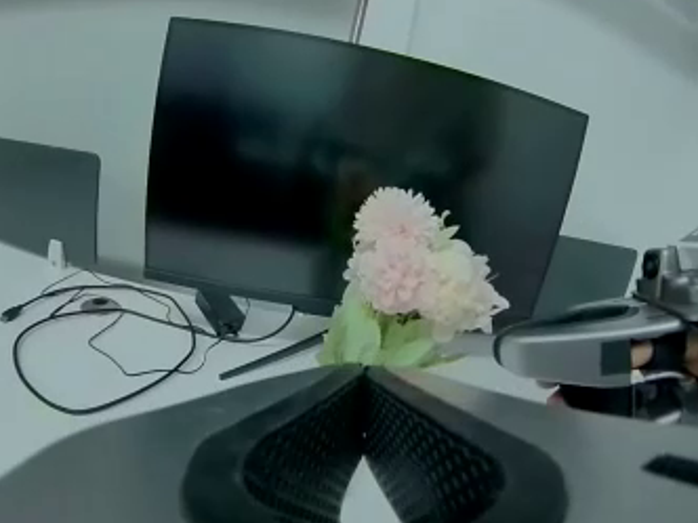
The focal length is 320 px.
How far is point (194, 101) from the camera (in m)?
0.35
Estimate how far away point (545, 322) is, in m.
0.18
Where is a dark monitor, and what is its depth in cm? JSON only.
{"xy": [274, 129], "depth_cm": 37.0}
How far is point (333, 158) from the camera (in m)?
0.39
